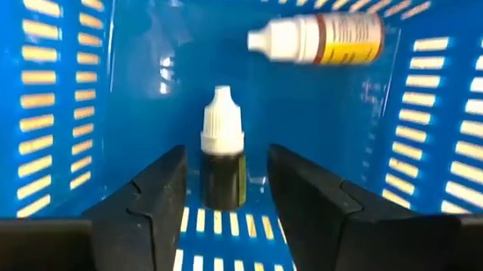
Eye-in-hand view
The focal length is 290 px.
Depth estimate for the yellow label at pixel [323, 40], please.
4.1 inches.
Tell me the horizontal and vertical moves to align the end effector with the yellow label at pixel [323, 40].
Right 1.3 inches, up 1.7 inches.
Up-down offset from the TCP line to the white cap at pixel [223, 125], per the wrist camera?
Up 0.6 inches.
